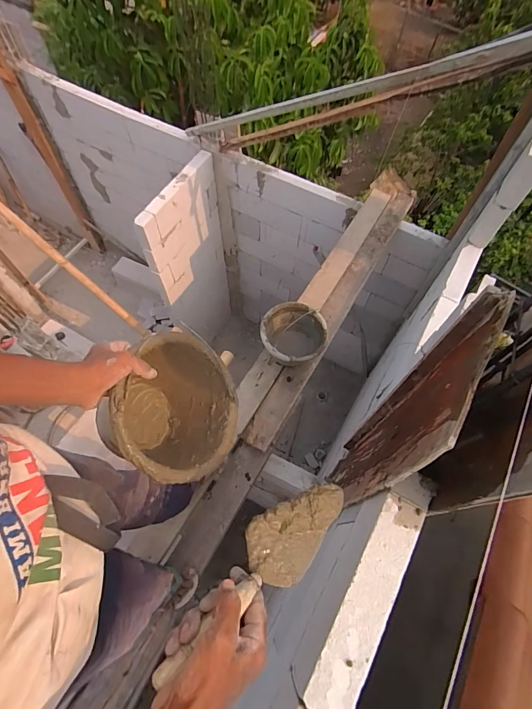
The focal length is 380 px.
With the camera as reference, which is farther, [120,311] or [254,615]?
[120,311]

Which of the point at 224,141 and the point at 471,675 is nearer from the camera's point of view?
the point at 471,675

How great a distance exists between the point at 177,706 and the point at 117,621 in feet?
0.869

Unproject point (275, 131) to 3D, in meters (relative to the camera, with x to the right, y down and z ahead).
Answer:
(0.055, -1.159, 1.922)

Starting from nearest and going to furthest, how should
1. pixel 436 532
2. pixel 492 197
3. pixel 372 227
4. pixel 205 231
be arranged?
1. pixel 492 197
2. pixel 436 532
3. pixel 372 227
4. pixel 205 231

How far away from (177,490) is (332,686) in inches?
27.89

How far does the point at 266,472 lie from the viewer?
1.523 meters

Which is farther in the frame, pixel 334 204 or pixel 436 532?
pixel 334 204

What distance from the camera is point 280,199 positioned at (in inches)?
89.17

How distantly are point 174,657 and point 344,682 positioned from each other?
1.123ft

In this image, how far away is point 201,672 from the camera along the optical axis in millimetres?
353

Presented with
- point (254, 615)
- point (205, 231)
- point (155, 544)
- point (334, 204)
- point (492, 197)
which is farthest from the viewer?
point (205, 231)

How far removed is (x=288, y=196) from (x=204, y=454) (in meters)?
1.911

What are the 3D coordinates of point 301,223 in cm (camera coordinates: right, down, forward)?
(23.1, -83.2, 234.7)

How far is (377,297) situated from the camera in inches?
100.69

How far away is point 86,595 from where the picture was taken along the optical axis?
42.7cm

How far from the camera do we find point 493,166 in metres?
1.466

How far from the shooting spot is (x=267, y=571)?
1.578ft

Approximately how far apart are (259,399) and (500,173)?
1227 mm

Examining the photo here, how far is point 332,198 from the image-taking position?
2101mm

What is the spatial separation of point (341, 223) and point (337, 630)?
2002 millimetres

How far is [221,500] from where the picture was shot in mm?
1351

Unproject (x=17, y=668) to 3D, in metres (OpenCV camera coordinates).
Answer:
(-0.201, 0.254, 0.321)
